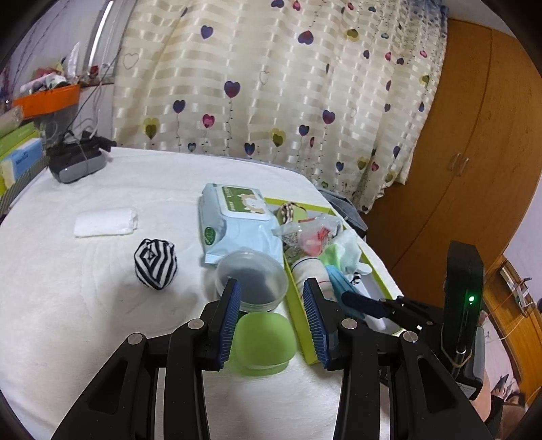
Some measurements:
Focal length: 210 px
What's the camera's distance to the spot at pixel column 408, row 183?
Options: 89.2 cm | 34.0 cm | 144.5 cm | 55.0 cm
89.2 cm
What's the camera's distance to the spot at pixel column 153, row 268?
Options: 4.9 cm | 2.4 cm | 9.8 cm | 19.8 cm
19.8 cm
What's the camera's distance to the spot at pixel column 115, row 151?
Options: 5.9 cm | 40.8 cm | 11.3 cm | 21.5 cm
40.8 cm
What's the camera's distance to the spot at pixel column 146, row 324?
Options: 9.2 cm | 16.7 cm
16.7 cm
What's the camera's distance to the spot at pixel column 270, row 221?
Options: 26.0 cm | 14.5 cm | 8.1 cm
26.0 cm
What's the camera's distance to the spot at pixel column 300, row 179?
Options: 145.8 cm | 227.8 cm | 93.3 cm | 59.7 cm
59.7 cm
